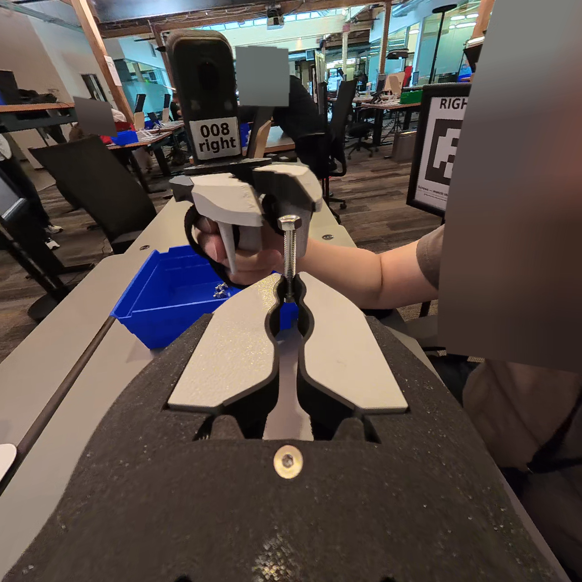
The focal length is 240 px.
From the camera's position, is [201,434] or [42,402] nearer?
[201,434]

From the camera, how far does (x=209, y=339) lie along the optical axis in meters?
0.08

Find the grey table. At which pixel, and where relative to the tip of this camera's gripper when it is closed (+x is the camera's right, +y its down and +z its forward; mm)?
(63, 362), offset (-417, 139, 304)

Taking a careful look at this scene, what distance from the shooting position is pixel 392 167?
3.62 metres

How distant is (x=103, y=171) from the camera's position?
126.0 centimetres

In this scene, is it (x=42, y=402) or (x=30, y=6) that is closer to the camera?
(x=42, y=402)

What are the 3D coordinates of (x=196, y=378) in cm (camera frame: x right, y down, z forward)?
(-2.7, 2.5, 7.0)

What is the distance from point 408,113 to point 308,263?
477.6 cm

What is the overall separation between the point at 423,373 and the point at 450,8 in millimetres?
7245

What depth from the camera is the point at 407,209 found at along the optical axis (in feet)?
8.13

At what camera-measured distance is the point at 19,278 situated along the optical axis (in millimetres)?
2206

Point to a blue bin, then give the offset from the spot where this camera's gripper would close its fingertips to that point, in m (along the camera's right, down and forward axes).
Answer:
(151, 315), offset (-0.219, 0.046, 0.240)

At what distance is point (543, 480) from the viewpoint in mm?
272

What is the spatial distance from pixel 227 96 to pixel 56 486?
46.5cm

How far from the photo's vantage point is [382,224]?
90.40 inches

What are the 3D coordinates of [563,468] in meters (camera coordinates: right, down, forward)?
(0.280, 0.182, 0.251)

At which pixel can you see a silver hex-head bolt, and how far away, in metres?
[289, 252], 0.118 metres

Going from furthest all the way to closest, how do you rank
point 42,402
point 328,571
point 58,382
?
1. point 58,382
2. point 42,402
3. point 328,571

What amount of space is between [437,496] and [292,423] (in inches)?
12.31

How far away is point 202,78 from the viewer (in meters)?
0.18
